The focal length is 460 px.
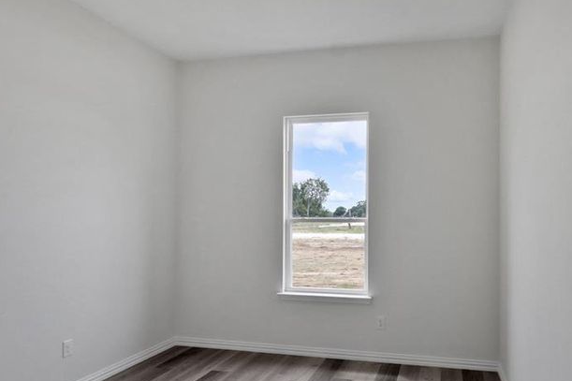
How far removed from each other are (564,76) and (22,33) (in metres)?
3.07

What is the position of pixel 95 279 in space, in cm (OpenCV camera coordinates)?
(-143, 68, 360)

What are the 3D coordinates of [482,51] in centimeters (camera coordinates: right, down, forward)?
(163, -115, 378)

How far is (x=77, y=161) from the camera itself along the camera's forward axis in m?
3.46

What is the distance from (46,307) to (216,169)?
188 cm

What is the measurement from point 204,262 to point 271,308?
2.61ft

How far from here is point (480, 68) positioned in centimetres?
376

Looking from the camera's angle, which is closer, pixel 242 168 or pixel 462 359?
pixel 462 359

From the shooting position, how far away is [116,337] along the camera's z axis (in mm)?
3778

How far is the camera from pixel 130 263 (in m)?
3.99

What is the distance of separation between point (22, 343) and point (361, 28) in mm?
3244

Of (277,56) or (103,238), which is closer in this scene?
(103,238)

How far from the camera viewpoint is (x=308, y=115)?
13.9ft

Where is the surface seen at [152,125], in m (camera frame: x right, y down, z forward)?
(-1.19, -0.57, 4.29)

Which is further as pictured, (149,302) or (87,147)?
(149,302)

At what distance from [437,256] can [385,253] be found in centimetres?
44

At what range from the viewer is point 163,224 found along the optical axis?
442 centimetres

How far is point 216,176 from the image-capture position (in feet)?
14.7

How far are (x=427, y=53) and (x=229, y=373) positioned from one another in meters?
3.12

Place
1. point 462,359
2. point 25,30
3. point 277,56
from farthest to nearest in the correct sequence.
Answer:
point 277,56 > point 462,359 > point 25,30

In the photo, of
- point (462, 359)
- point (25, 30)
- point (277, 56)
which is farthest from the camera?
point (277, 56)

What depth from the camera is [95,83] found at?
366 cm

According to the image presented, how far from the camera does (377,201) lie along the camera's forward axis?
3987 millimetres
